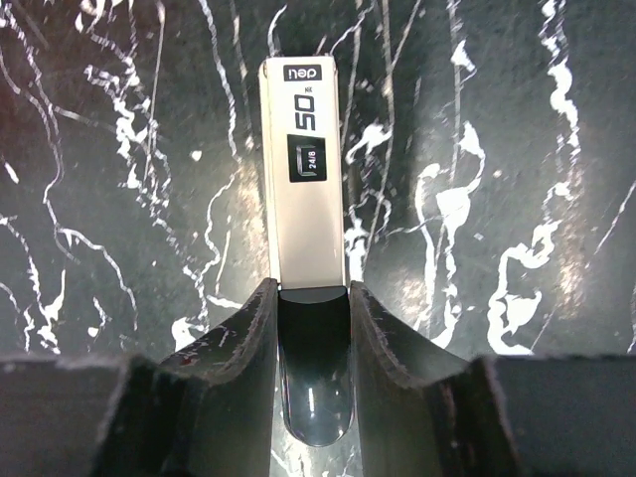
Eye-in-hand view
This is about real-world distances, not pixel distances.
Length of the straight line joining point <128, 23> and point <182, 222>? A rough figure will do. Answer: The estimated distance from point <182, 222> to point <128, 23> is 4 in.
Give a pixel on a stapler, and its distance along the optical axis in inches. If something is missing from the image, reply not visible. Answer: <303, 169>, 6 in
